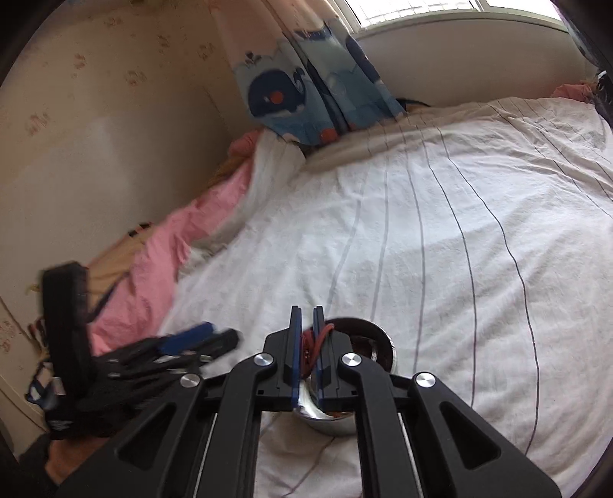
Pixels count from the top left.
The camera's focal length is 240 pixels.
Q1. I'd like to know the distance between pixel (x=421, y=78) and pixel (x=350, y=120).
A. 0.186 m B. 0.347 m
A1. B

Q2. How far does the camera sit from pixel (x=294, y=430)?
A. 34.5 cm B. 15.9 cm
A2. B

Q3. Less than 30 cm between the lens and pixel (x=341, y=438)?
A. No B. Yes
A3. B

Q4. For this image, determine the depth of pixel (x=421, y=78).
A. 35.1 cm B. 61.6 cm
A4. B

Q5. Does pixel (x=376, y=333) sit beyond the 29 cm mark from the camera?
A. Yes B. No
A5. B

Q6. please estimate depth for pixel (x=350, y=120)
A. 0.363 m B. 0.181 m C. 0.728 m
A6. C

